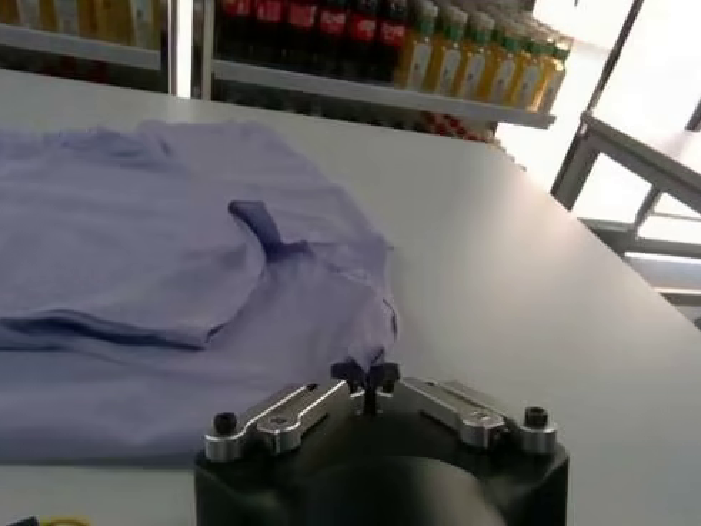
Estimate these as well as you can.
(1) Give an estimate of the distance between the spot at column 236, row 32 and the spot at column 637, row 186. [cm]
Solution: 209.7
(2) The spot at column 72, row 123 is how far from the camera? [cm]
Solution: 46.4
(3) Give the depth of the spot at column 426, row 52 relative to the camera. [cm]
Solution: 111.6
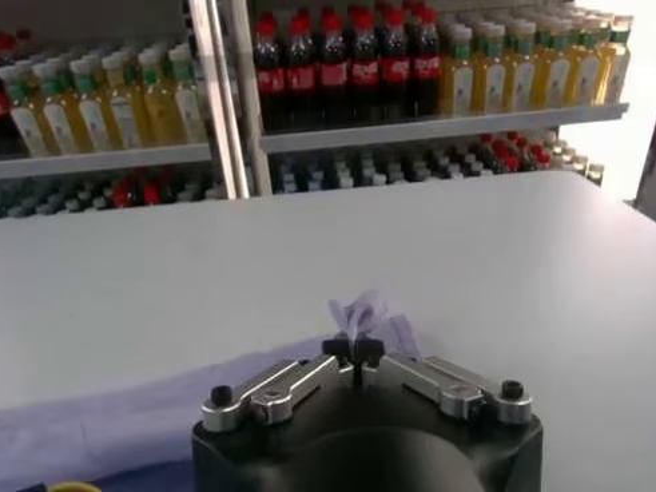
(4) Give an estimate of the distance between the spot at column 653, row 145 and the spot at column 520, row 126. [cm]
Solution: 29.4
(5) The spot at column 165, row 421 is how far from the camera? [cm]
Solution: 24.9
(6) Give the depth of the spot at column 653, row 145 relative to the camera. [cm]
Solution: 97.0
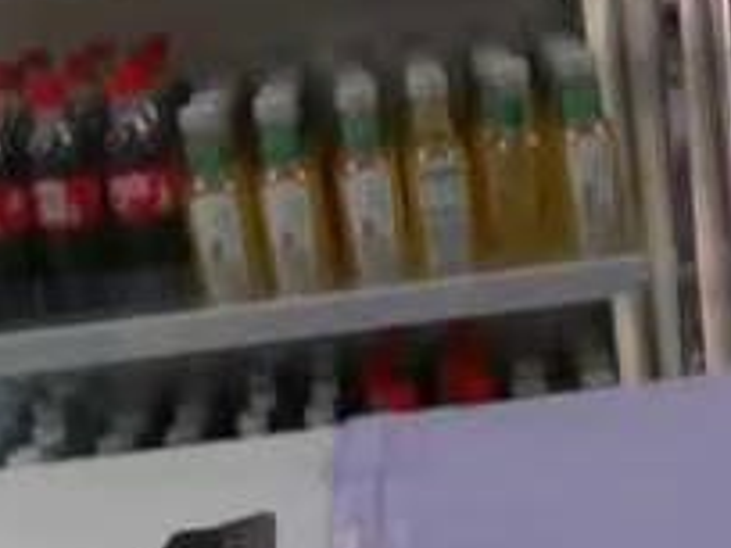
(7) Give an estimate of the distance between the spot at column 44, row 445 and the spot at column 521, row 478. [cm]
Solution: 81.4
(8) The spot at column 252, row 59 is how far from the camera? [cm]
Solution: 141.1
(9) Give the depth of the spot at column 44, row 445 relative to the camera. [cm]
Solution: 124.0
